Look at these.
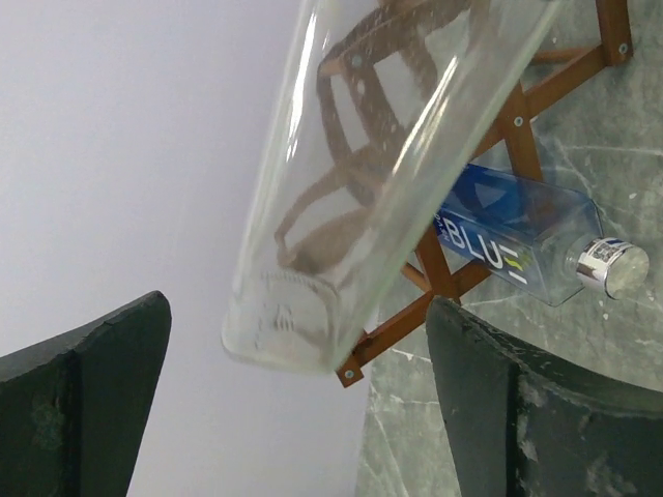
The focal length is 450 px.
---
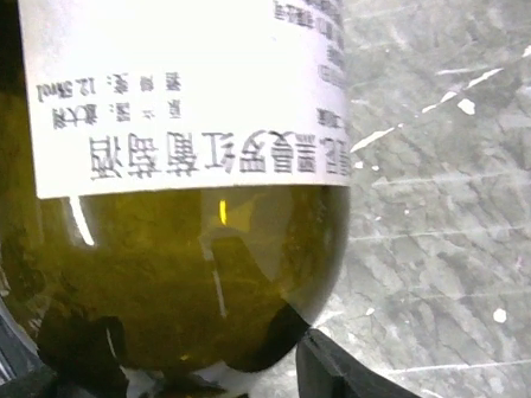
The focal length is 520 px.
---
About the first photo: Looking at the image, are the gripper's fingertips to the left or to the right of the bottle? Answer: left
